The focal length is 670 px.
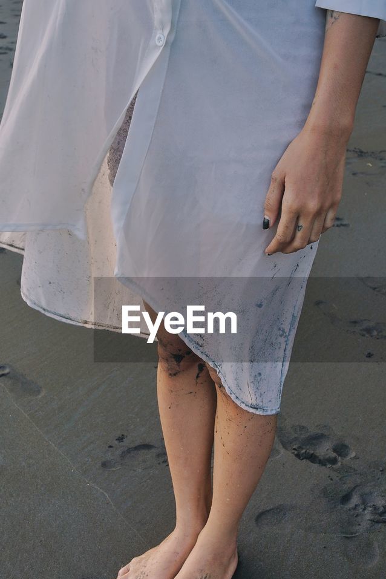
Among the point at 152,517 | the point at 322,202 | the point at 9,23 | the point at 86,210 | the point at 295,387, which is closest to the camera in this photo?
the point at 322,202

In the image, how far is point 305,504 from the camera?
155 centimetres

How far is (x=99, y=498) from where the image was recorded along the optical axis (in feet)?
5.11

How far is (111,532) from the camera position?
1.48 metres

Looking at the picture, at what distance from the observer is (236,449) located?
1.20 metres

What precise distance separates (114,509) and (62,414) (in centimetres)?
37

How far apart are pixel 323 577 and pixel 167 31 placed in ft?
3.62

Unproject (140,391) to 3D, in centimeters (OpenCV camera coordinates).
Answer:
(-15, 30, 192)

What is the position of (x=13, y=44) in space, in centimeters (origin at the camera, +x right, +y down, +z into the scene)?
(-153, -208, 572)

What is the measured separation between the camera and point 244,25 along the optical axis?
957 millimetres

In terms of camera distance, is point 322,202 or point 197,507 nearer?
point 322,202

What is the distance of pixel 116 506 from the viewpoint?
1540mm

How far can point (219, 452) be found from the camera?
1.24 metres

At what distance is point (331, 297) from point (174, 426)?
120cm

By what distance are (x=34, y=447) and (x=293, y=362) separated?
32.5 inches

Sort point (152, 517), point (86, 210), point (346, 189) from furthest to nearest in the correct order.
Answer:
point (346, 189), point (152, 517), point (86, 210)

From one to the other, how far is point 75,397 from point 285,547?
2.42ft

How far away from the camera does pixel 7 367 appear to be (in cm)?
199

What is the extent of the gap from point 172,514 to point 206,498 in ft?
0.63

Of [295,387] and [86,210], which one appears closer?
[86,210]

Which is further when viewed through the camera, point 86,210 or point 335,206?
point 86,210

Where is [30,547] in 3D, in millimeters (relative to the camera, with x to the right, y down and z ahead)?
(-355, 565, 1425)

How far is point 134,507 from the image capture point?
1540mm
